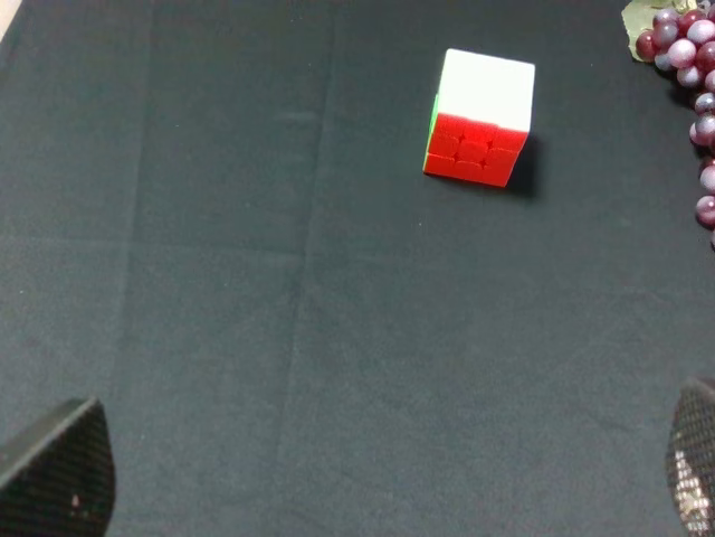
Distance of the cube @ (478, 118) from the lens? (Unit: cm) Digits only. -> 39.9
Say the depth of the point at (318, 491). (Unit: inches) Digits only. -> 13.3
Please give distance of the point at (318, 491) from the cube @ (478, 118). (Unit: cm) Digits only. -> 22.6
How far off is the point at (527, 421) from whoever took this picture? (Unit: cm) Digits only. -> 36.6
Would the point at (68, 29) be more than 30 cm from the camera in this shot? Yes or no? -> Yes
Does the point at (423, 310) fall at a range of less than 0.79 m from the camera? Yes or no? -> Yes
